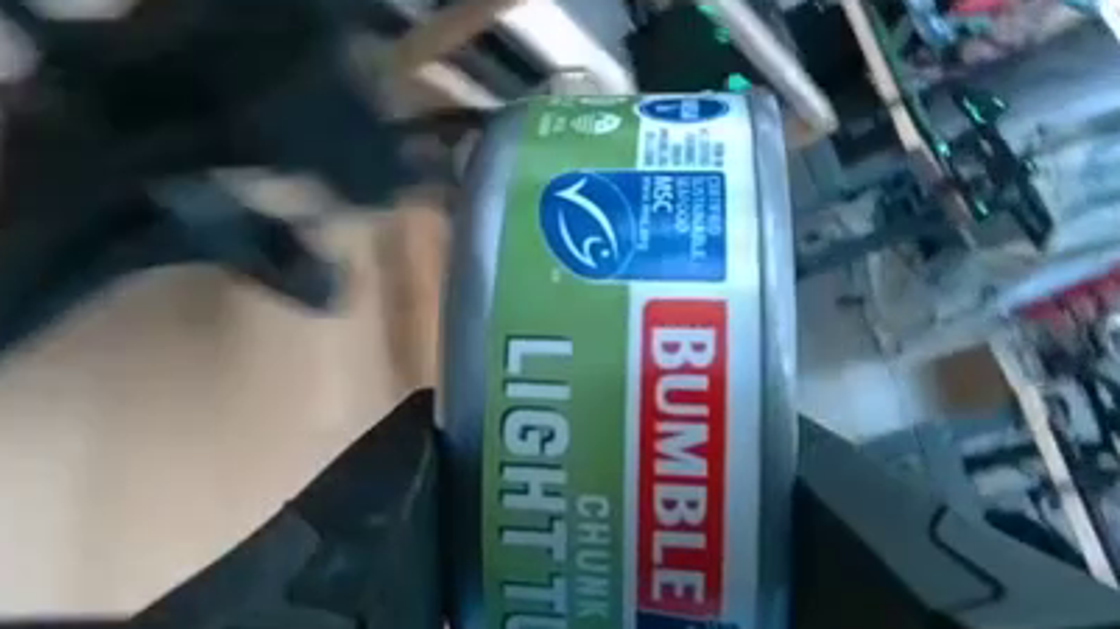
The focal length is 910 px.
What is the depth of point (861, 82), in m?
3.31
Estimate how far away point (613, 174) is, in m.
0.09
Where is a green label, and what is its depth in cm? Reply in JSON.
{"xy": [554, 384], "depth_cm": 8.5}
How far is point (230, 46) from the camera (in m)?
0.25
